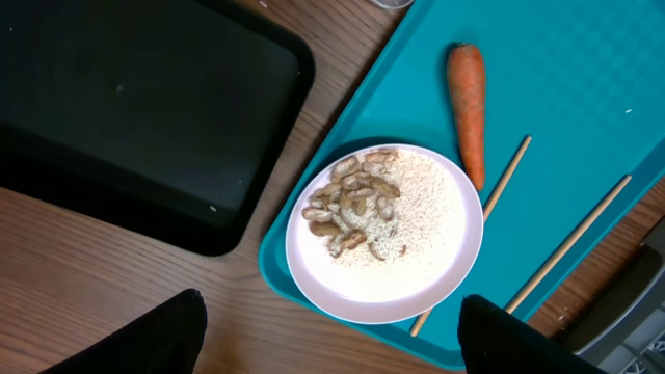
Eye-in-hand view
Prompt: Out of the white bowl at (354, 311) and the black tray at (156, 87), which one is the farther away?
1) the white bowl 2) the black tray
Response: 1

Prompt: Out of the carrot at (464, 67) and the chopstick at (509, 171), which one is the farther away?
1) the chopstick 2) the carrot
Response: 1

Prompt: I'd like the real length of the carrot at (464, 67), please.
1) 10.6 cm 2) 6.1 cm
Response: 1

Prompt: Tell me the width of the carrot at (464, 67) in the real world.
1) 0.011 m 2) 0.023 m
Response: 2

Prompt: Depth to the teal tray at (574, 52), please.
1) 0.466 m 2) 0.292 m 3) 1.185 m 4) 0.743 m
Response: 2

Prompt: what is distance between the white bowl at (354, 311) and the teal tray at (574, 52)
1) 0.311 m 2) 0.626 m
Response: 1

